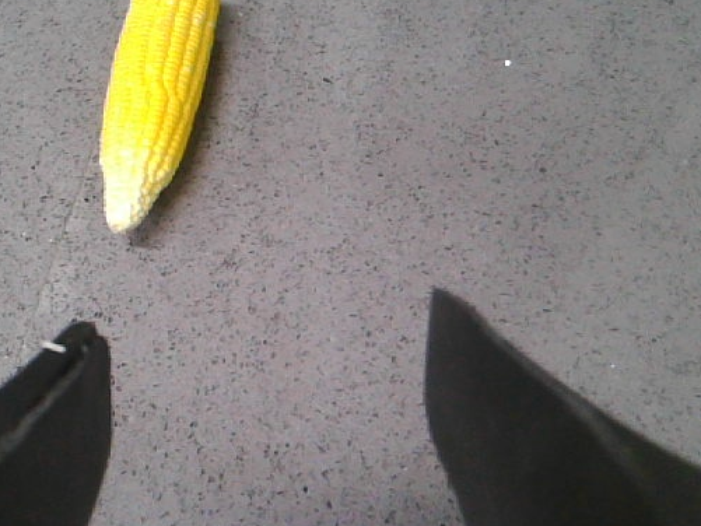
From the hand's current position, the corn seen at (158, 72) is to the left.
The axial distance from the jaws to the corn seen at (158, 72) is 0.245 m.
